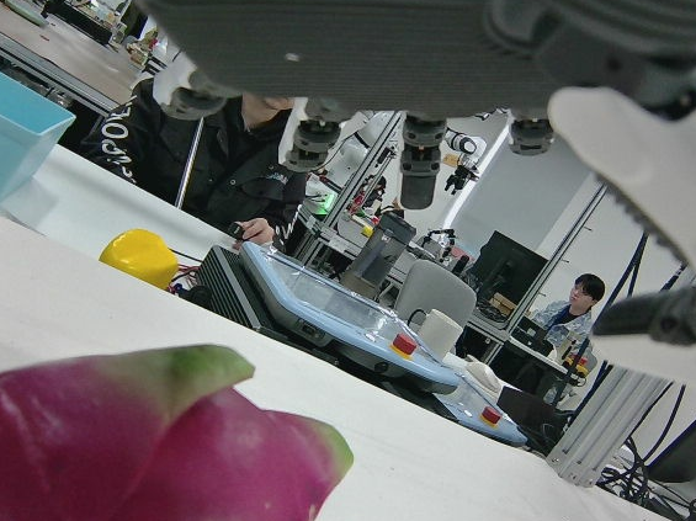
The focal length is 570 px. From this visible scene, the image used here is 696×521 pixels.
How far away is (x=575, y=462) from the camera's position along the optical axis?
68.9 cm

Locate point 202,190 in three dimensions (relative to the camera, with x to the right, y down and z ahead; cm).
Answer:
(-35.0, -17.0, 138.2)

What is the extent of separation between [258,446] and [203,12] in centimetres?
10.7

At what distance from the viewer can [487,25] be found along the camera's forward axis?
78 millimetres

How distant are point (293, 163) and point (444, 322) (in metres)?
1.074

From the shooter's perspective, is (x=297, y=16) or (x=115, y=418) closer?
(x=297, y=16)

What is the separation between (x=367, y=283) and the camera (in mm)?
1096

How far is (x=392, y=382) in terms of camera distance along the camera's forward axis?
0.718 m

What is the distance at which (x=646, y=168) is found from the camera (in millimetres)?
76

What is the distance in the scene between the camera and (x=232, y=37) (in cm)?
8.8

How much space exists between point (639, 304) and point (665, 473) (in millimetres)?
1102

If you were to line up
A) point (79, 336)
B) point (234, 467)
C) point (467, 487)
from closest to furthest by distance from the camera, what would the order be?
point (234, 467), point (79, 336), point (467, 487)

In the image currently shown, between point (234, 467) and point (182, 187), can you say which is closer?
point (234, 467)

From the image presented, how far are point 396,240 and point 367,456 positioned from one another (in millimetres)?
678

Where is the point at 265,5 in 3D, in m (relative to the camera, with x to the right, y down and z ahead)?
(-0.012, -0.036, 0.081)

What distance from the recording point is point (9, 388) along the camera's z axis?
0.125 m

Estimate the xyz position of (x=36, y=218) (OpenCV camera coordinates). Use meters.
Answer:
(-0.372, -0.050, 0.691)

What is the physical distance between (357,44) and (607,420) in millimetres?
712

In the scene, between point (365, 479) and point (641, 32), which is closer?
point (641, 32)

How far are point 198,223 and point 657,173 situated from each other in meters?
1.129

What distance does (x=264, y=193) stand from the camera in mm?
1453

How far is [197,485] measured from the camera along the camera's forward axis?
124mm

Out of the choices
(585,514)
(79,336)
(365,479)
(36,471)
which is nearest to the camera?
(36,471)
